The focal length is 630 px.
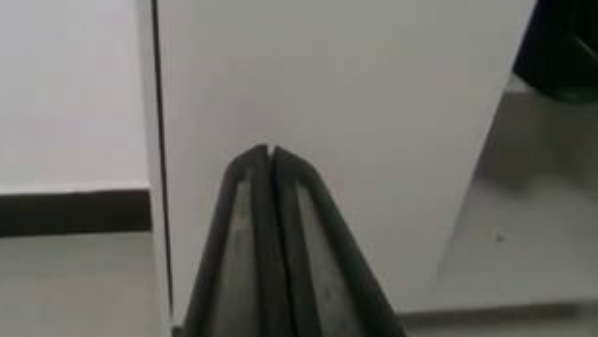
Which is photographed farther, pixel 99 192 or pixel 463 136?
pixel 99 192

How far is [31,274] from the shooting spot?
79.7cm

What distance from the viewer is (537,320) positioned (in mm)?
817

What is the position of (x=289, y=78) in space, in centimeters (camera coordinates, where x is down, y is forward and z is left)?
(-6.1, 43.8, 0.8)

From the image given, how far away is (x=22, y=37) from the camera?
682 mm

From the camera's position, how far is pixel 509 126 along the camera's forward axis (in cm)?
88.2

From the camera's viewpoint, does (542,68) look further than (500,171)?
No

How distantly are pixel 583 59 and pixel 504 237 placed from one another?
0.748 ft

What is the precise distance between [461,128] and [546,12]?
0.22 meters

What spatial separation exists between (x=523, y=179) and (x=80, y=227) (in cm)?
58.4

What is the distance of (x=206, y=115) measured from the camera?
1.441ft

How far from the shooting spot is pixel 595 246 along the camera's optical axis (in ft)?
2.50

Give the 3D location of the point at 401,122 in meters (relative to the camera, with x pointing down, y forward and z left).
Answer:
(-0.033, 0.490, -0.074)

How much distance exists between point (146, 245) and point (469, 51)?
545mm

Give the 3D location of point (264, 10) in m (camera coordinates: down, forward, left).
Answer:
(-0.098, 0.400, 0.023)

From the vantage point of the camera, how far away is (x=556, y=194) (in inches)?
32.11

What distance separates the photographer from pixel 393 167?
1.699 feet

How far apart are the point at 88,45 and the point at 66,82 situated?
5.6 centimetres

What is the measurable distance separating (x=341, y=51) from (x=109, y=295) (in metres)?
0.51

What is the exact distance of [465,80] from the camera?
479 mm
